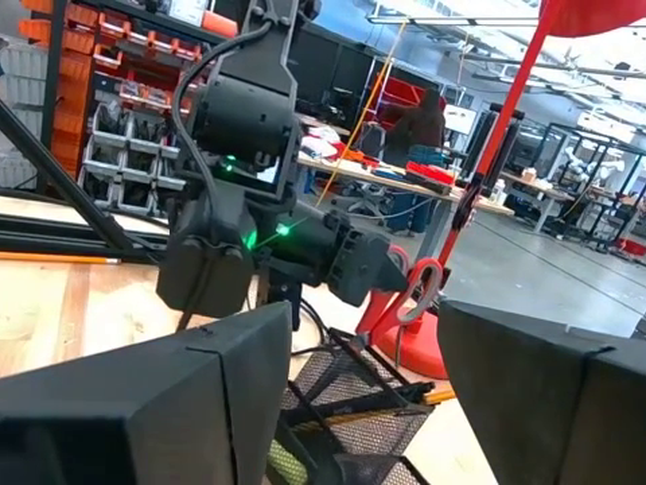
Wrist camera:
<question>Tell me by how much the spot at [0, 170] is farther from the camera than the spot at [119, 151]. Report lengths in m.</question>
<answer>About 0.44m</answer>
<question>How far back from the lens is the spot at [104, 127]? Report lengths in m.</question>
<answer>About 2.06m</answer>
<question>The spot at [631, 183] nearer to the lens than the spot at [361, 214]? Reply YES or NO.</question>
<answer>NO</answer>
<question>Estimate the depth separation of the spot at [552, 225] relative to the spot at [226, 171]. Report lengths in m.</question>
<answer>About 5.36m</answer>
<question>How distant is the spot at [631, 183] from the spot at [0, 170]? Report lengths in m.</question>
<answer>About 6.32m</answer>
